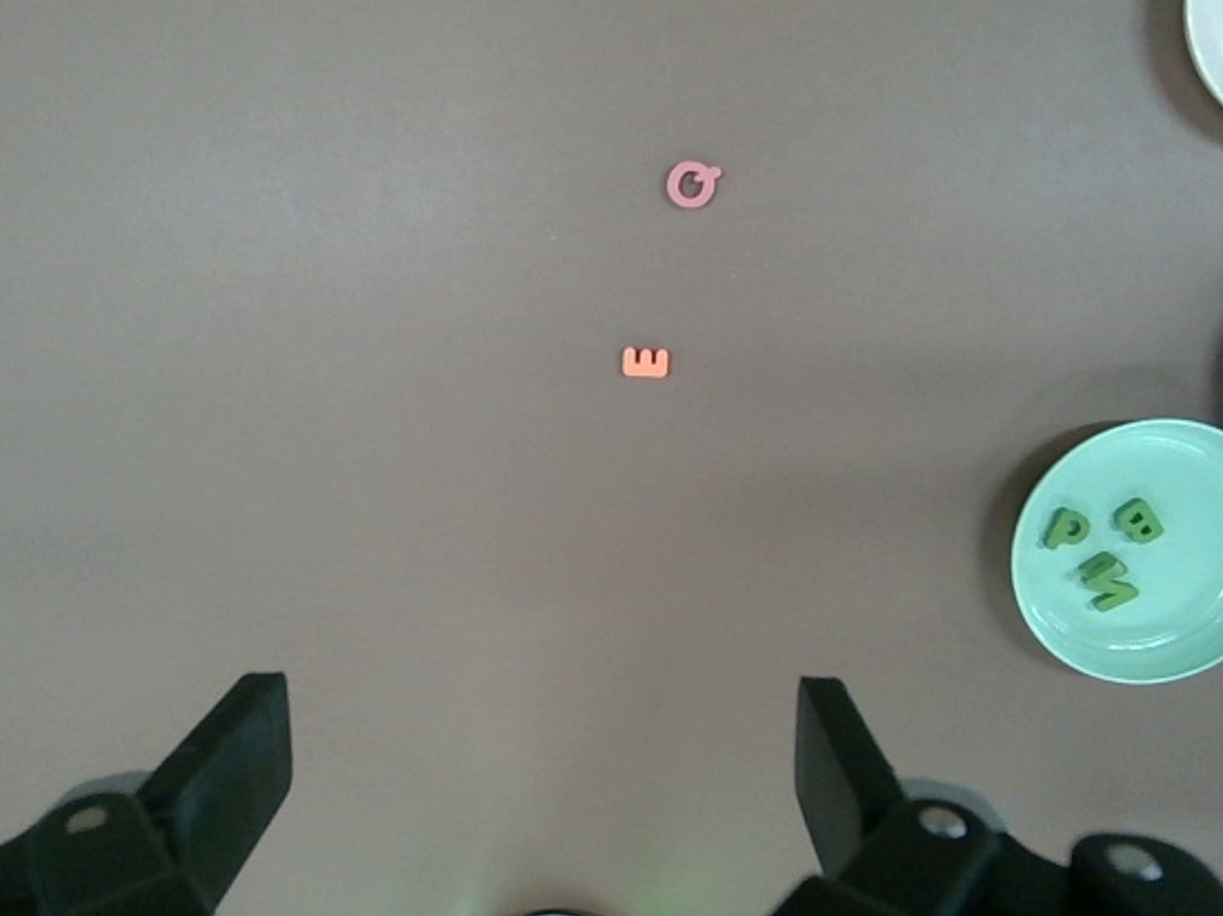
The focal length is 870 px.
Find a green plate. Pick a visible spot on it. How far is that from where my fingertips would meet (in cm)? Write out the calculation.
Where the fingertips would meet: pixel (542, 726), depth ≈ 16.4 cm
Green plate: pixel (1190, 530), depth ≈ 62.8 cm
Ahead = object depth - fingertip depth = 62.8 - 16.4 = 46.4 cm
Right of the fingertips ≈ 44.8 cm
Down from the fingertips ≈ 3.3 cm
Distance = √(ahead² + right² + down²) = √(46.4² + 44.8² + 3.3²) = 64.6 cm
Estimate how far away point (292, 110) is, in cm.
61.1
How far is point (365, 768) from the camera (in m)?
0.690
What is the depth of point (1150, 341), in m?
0.615
